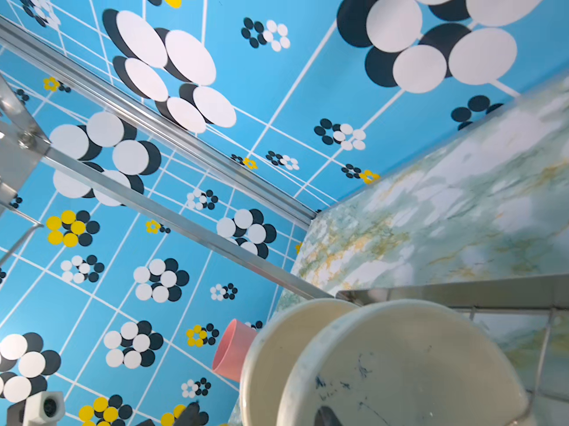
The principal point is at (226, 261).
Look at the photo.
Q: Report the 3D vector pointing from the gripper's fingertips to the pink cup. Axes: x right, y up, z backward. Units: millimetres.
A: (-12, -56, -330)
